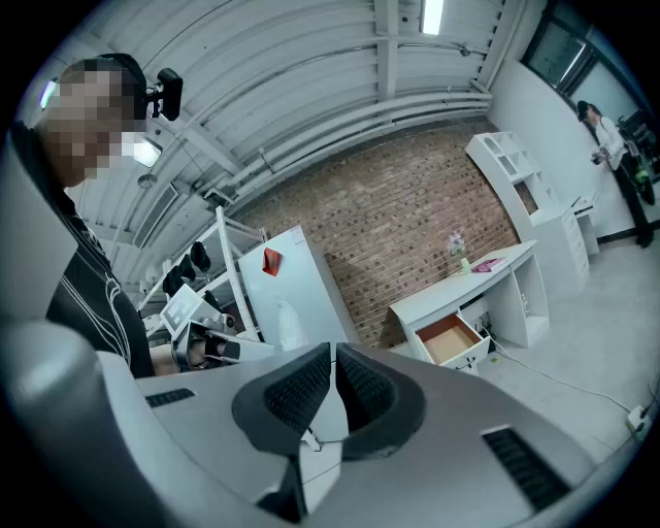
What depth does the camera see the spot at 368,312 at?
1.48 m.
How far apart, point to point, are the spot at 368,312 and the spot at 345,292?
0.31 m.
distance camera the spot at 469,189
1.42 m.
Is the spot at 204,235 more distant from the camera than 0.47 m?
Yes.
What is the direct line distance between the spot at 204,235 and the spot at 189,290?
1.34 m.
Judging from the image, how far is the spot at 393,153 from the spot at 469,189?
1.05 m.
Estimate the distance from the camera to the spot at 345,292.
1.55 m.
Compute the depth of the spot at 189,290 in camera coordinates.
0.18 m.
